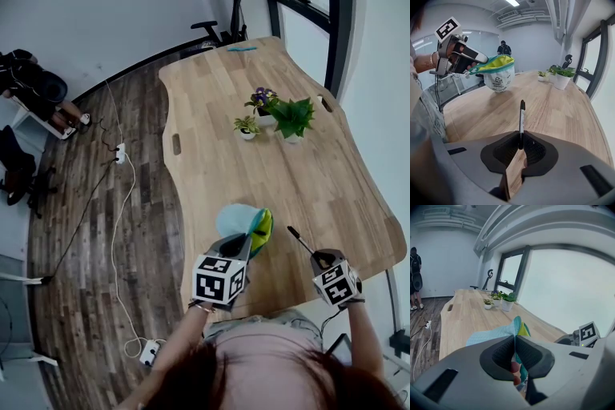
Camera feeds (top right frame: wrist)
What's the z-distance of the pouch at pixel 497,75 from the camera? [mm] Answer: roughly 169 mm
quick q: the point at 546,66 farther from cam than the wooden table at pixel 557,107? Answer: yep
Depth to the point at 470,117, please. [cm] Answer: roughly 18.7 cm
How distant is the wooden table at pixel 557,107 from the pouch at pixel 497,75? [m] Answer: roughly 0.249 m
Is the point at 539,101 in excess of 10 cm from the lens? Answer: yep
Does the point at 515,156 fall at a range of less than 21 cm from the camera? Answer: yep
